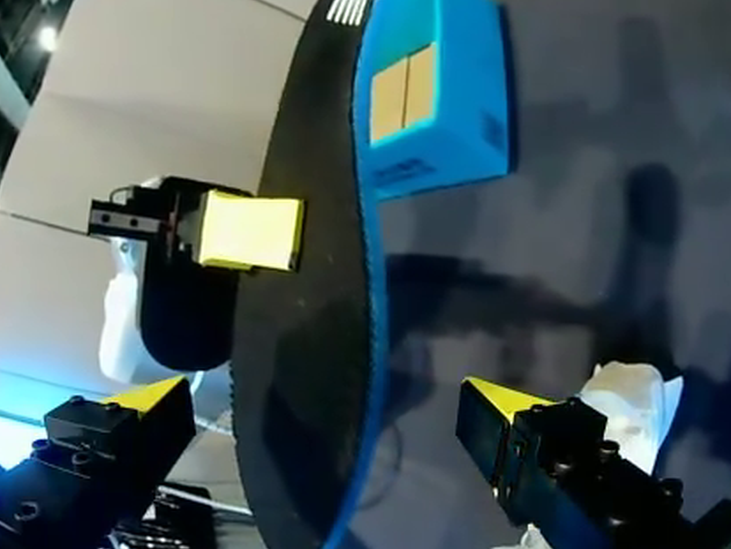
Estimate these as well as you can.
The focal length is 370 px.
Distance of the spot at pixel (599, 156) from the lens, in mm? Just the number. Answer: 329
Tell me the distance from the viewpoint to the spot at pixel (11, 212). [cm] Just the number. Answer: 109.7
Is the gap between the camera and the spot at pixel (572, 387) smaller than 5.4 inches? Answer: No.
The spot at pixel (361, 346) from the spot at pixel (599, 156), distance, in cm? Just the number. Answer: 38.2
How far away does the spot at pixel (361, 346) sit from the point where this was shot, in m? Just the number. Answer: 0.081
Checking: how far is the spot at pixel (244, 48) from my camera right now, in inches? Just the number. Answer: 63.0
